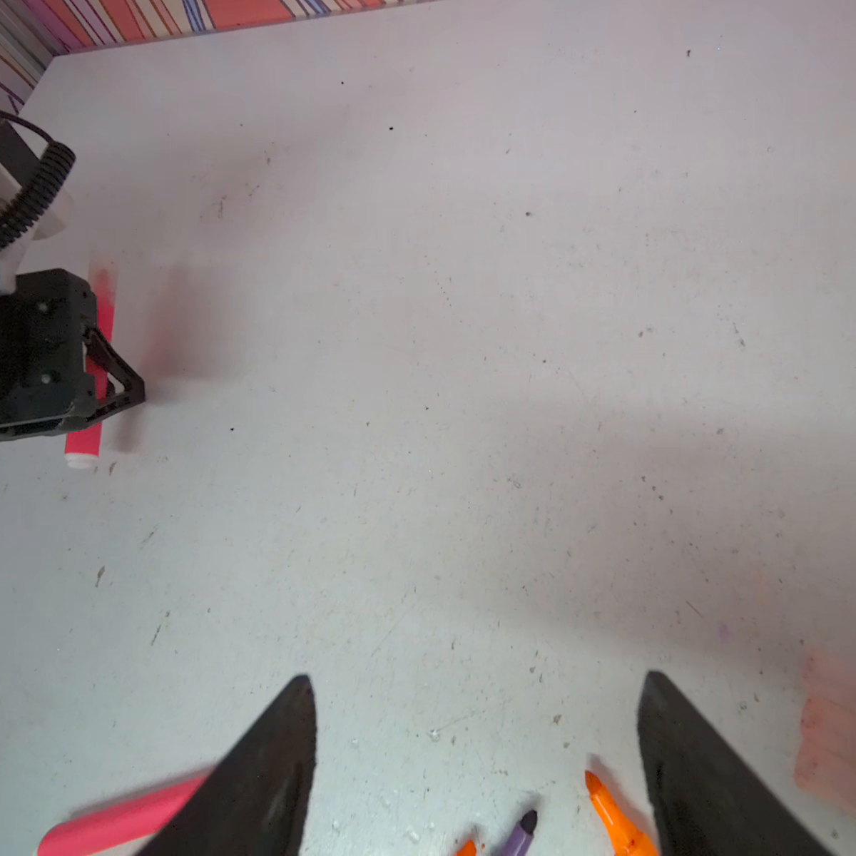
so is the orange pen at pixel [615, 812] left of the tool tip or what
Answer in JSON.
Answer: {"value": false}
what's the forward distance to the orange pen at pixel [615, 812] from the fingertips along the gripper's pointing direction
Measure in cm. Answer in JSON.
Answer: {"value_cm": 4.0}
